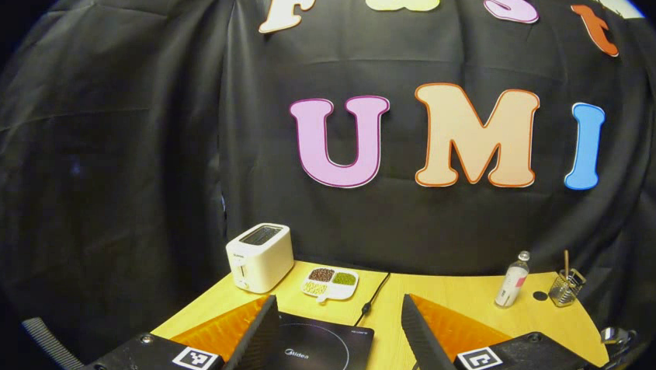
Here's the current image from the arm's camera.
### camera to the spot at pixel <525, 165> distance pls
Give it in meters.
I'd estimate 0.514 m.

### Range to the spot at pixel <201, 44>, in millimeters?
Depth: 711 mm.

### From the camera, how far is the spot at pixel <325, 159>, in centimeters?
72.9 cm or so.

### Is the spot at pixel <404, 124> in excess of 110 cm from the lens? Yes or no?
no

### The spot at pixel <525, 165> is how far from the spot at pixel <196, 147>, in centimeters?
It comes to 104.6 cm.

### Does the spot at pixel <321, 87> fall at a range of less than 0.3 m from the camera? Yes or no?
no

